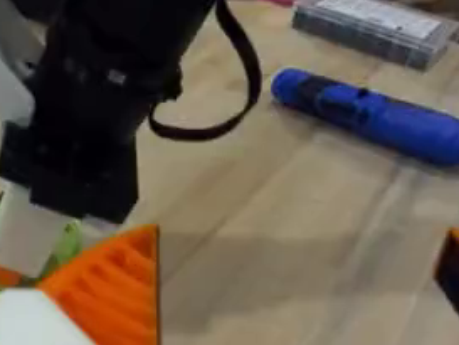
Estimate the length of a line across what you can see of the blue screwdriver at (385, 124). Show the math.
Real size ≈ 4.4 cm
Edges: (379, 144), (394, 99)
Size in the image = √((394 − 379)² + (144 − 99)²) = 47 px
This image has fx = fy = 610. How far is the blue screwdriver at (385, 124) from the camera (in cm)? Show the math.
Depth = focal length × real size ÷ size in the image = 610 × 4.4 ÷ 47 = 57.1 cm
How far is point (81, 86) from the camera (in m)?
0.26
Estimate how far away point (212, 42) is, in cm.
76.6
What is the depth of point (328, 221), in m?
0.49
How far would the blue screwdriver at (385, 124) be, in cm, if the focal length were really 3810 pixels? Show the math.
Depth = focal length × real size ÷ size in the image = 3810 × 4.4 ÷ 47 = 356.7 cm
